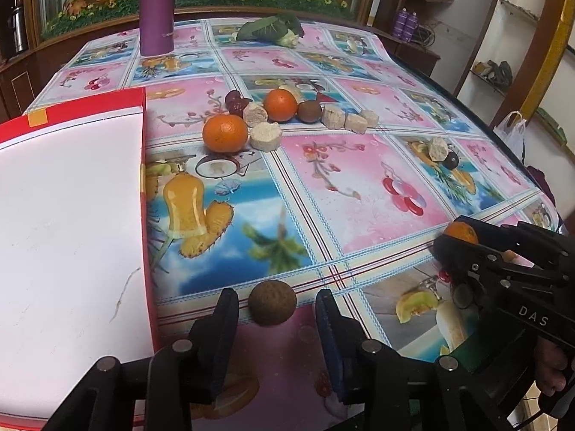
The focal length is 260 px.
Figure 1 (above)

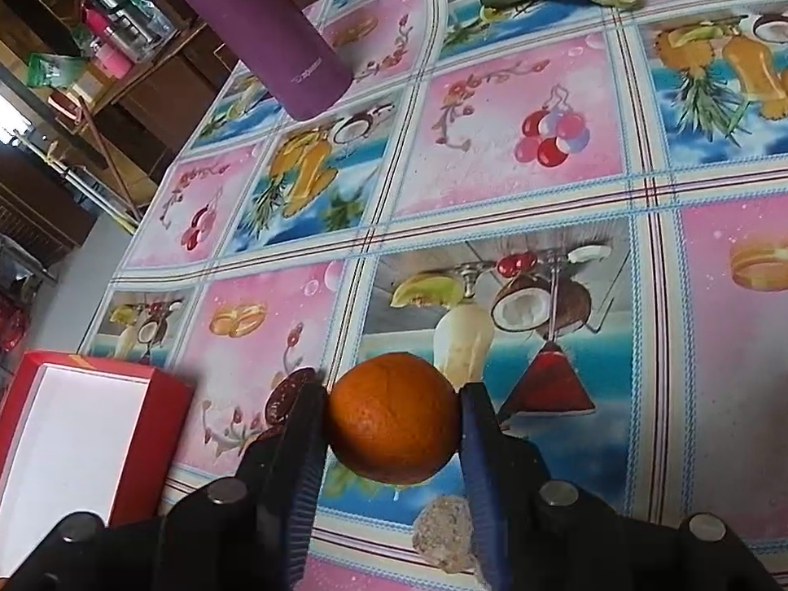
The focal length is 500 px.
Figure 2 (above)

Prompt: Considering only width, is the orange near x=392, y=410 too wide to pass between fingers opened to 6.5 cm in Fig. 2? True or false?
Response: False.

